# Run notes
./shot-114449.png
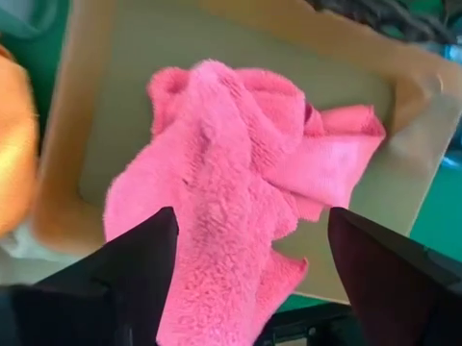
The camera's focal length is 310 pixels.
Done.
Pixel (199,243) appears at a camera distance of 156mm.
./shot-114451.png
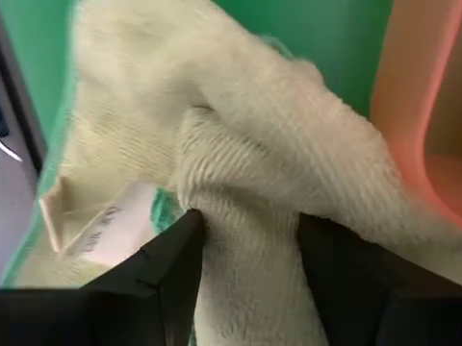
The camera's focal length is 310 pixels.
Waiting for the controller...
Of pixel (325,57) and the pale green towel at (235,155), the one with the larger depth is pixel (325,57).
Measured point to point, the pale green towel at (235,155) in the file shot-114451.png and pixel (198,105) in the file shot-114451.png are 26mm apart.
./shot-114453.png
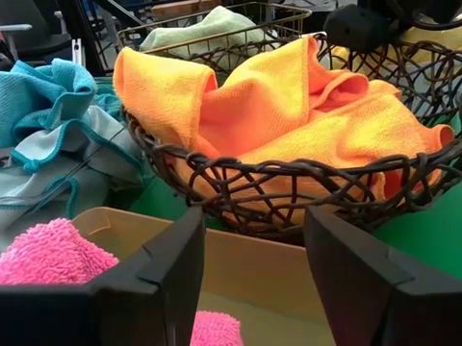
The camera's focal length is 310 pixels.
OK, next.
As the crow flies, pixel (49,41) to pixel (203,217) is 3677mm.
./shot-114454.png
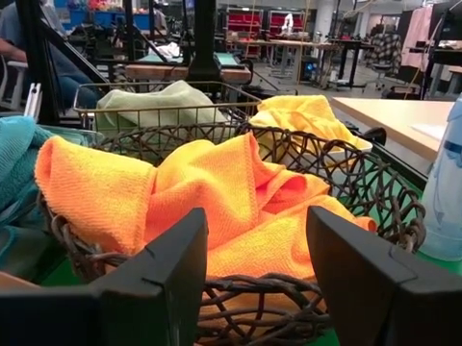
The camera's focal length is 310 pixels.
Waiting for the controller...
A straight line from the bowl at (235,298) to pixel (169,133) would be 321mm long.
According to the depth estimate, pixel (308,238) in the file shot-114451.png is 96mm from the camera.
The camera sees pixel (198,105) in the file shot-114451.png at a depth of 109mm.
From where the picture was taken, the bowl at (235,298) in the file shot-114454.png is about 166mm away.
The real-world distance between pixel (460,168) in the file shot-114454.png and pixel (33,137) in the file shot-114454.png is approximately 423mm.
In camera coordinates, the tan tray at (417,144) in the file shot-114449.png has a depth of 244mm.
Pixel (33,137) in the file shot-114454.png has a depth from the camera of 281mm.
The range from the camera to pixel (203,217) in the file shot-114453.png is 96mm.
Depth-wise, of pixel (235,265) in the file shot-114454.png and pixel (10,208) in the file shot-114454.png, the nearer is pixel (235,265) in the file shot-114454.png.
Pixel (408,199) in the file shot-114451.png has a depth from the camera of 81mm.
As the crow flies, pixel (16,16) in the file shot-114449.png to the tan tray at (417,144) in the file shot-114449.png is 301mm.
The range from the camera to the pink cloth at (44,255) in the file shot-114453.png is 124mm.
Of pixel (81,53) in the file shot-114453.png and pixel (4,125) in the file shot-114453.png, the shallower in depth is pixel (4,125) in the file shot-114453.png.
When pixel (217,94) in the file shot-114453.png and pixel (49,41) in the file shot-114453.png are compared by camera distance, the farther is pixel (49,41) in the file shot-114453.png.
